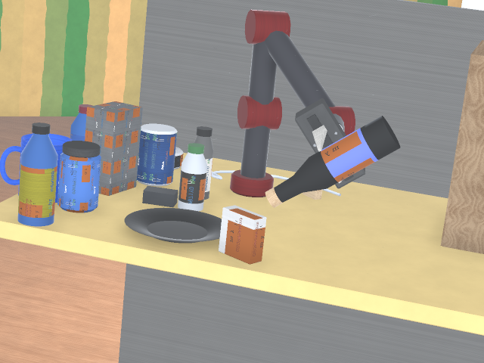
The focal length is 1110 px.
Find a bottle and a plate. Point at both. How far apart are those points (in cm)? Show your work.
Bottle: pixel (193, 178), depth: about 201.6 cm
Plate: pixel (175, 224), depth: about 193.2 cm
Difference across the image: about 8.5 cm
Depth difference = 201.6 - 193.2 = 8.4 cm
Total distance = sqrt(difference across the image^2 + depth difference^2) = sqrt(8.5^2 + 8.4^2) = 12.0 cm
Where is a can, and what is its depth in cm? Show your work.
Position in the image: (156, 154)
Edge pixels: (139, 153), (174, 156)
Span in the image = sqrt((174 - 139)^2 + (156 - 153)^2) = 35 px
Physical span: about 6.8 cm
Distance = focal length * physical span / span in the image = 1110 * 6.8 / 35 = 215.7 cm
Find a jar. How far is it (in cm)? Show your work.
Position in the image: (79, 176)
Edge pixels: (76, 211), (81, 141)
Span in the image = sqrt((81 - 76)^2 + (211 - 141)^2) = 70 px
Physical span: about 12.6 cm
Distance = focal length * physical span / span in the image = 1110 * 12.6 / 70 = 199.8 cm
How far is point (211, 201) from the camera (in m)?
2.11
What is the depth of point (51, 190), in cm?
185.7
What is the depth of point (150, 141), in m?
2.14
